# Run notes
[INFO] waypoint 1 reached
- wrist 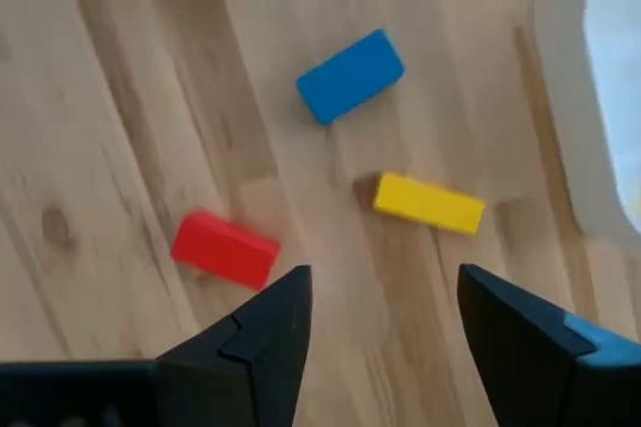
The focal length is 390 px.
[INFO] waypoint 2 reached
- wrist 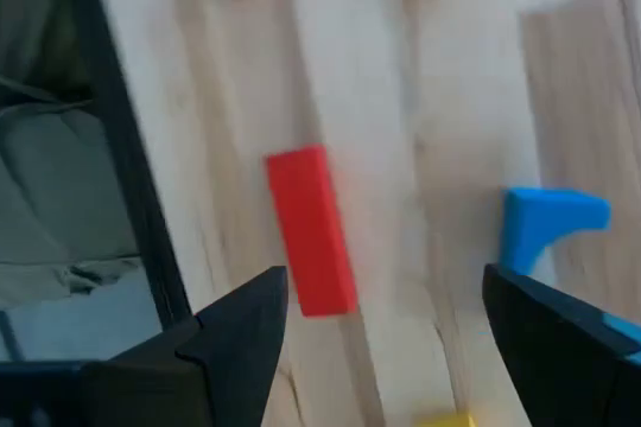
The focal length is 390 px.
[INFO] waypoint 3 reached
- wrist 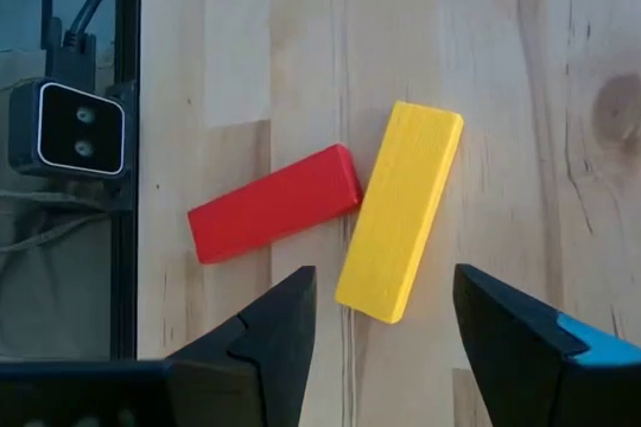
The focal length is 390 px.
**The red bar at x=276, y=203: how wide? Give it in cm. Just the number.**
3.1

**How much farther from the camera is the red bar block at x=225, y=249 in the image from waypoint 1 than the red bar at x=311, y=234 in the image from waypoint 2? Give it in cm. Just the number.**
5.9

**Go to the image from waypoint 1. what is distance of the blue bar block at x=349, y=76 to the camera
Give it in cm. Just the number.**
22.5

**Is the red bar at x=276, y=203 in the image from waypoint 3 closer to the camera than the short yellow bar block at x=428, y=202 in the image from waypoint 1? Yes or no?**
yes

